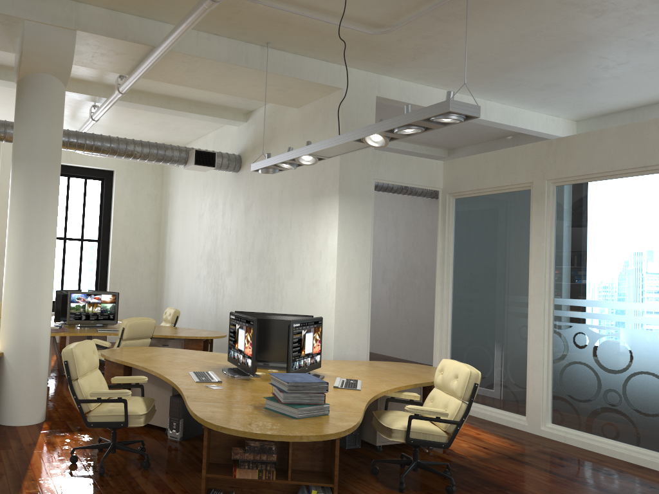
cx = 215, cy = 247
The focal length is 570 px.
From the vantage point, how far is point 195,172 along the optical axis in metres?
11.8

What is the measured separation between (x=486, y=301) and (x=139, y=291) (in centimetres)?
796

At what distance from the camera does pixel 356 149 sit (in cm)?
533

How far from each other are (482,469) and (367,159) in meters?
3.96

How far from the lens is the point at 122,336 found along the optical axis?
299 inches

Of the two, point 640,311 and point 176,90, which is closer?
point 640,311

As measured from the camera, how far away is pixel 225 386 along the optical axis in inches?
185

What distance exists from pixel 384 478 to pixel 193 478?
163cm

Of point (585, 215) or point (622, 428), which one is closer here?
point (622, 428)

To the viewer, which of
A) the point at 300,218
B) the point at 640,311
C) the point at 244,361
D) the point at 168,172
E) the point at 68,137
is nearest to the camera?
the point at 244,361

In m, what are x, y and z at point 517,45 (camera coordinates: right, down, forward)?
(3.46, -2.30, 6.53)

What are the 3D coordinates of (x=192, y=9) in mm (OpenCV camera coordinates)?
(-215, -2181, 5249)

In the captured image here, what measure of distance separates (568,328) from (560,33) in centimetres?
323

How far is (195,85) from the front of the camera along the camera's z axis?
755 centimetres

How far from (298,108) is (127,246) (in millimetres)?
6234

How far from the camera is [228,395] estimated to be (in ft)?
14.4

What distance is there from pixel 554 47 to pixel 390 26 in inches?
79.4

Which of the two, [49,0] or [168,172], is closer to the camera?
[49,0]

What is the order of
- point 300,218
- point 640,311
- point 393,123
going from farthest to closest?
point 300,218 → point 640,311 → point 393,123

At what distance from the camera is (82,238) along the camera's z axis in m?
13.1

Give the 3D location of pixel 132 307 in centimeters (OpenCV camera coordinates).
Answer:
(-193, 141, 1325)

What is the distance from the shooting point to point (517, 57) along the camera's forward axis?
22.5 feet

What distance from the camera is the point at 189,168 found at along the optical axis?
31.4ft
